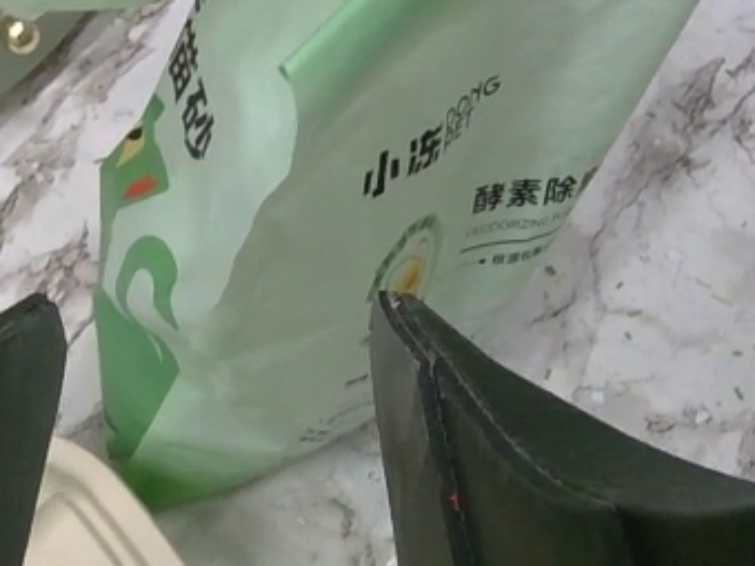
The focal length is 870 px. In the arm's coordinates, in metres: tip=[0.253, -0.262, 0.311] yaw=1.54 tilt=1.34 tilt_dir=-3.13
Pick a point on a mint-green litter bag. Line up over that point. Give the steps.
Mint-green litter bag: pixel (389, 105)
Spot straight below the gripper: (360, 518)
Gap right in the picture ≈ 0.032 m
Gap up in the picture ≈ 0.071 m
Picture right, in the arm's axes = (cos(yaw), sin(yaw)) = (cos(1.54), sin(1.54)) = (0.031, 1.000)
Picture up, in the arm's axes = (-sin(yaw), cos(yaw)) = (-1.000, 0.031)
Move = gap right × picture right + gap up × picture up = 0.032 × (0.031, 1.000) + 0.071 × (-1.000, 0.031) = (-0.070, 0.034) m
Goal = tip + move = (0.253, -0.262) + (-0.070, 0.034) = (0.183, -0.228) m
Length of the move = √((-0.070)² + 0.034²) = 0.078 m
Already lined up (within 0.02 m)? 0.078 ≥ 0.02, so no
